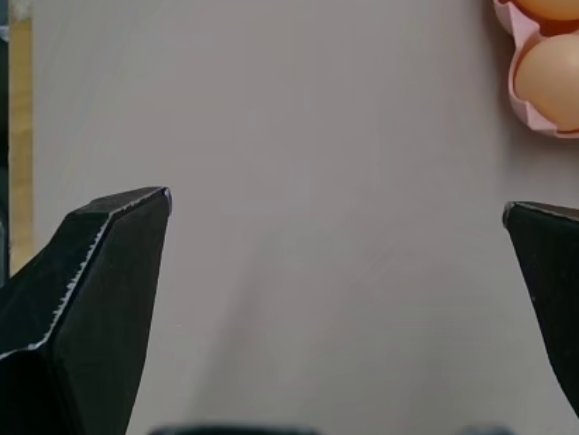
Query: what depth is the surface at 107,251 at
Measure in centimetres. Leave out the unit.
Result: 7.1
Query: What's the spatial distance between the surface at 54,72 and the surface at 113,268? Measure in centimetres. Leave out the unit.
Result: 18.9
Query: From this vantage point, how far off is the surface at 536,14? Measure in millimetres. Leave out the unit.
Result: 234
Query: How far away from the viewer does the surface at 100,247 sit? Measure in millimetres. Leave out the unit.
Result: 69
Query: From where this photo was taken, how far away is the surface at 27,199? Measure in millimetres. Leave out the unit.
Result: 214
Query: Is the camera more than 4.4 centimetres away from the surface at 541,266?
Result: Yep
